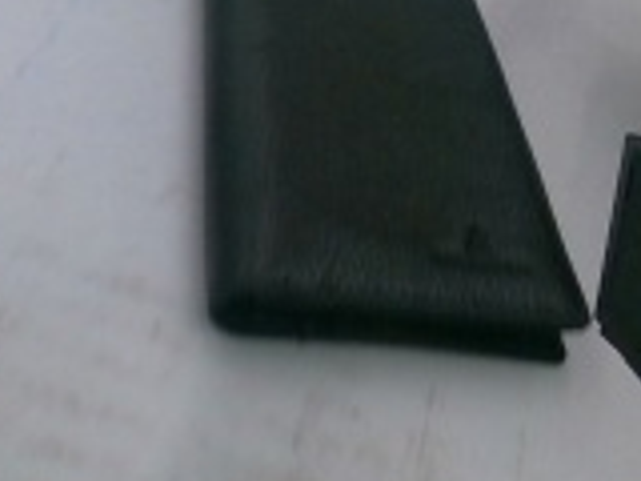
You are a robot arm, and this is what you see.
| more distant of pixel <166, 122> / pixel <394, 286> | pixel <166, 122> |
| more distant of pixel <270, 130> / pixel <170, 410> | pixel <270, 130> |
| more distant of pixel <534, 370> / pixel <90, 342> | pixel <534, 370> |
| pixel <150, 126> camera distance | 0.241 metres |
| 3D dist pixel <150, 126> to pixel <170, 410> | 0.087 metres |
